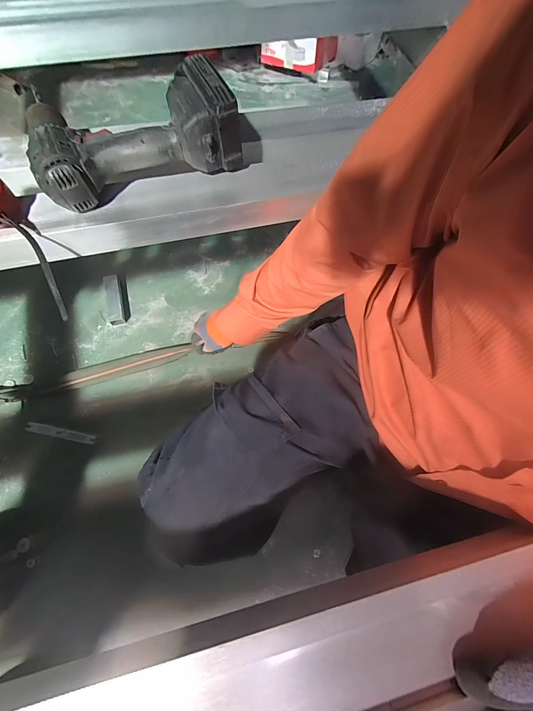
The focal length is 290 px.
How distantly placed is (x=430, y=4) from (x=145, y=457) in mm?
1248

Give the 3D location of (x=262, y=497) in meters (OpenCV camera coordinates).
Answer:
(-0.004, 0.156, 0.323)

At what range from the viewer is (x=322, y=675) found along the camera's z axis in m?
0.215

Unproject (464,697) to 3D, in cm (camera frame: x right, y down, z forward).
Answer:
(13.8, 23.8, 20.5)

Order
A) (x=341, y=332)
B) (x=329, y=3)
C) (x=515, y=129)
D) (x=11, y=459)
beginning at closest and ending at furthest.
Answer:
(x=515, y=129) → (x=341, y=332) → (x=329, y=3) → (x=11, y=459)

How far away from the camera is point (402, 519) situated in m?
0.453

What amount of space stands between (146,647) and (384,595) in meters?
0.184

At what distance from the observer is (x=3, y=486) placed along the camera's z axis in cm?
75.2

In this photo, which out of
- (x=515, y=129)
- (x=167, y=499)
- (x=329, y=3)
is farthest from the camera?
(x=329, y=3)

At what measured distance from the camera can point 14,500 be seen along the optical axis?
29.00 inches

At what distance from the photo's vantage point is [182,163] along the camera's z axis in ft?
1.174

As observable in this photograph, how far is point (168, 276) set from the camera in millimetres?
999

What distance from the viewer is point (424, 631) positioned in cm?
22.5

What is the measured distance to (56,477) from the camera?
75.1cm

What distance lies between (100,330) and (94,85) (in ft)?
4.533

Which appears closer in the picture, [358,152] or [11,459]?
[358,152]

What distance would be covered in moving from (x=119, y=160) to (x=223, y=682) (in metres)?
0.482

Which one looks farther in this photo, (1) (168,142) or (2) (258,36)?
(2) (258,36)

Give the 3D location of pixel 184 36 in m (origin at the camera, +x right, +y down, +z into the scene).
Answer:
(-0.156, -0.604, 0.559)

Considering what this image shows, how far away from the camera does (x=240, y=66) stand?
1.529 metres

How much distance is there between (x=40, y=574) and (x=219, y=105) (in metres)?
0.965

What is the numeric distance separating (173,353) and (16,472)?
49.5 centimetres

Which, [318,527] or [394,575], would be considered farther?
[318,527]
